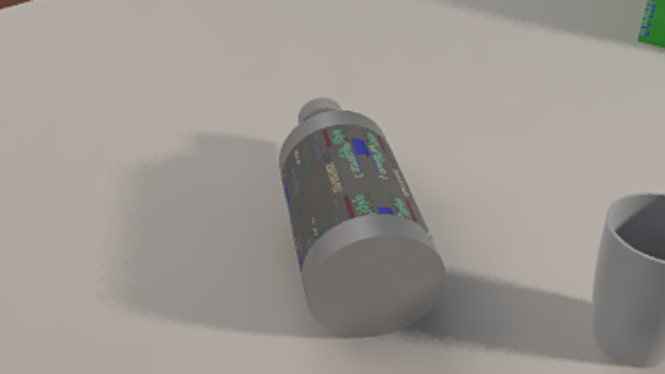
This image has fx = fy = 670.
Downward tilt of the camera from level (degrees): 38°
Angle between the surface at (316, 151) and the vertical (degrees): 64°
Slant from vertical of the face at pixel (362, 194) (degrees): 89°
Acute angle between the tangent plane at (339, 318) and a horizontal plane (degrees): 90°
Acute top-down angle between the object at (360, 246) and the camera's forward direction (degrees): 9°
